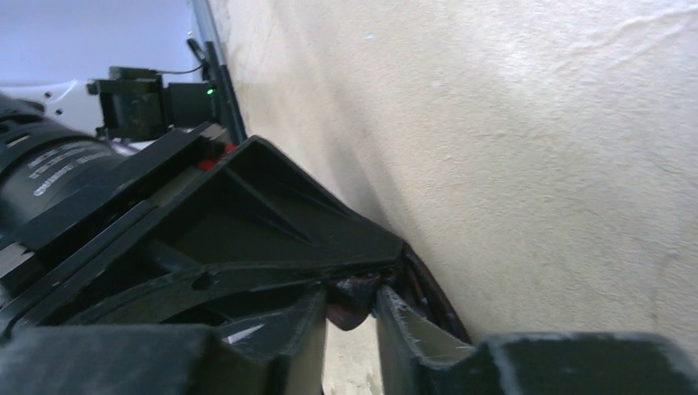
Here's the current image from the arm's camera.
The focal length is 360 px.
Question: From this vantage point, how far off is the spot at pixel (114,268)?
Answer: Roughly 4.0 inches.

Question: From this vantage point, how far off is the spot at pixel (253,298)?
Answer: Roughly 5.5 inches.

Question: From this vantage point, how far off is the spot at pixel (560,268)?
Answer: Roughly 3.9 inches.

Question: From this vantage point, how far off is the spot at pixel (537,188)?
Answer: Roughly 4.0 inches.

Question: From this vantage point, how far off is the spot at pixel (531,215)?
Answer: Roughly 4.1 inches.

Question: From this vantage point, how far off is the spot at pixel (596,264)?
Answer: Roughly 3.5 inches.

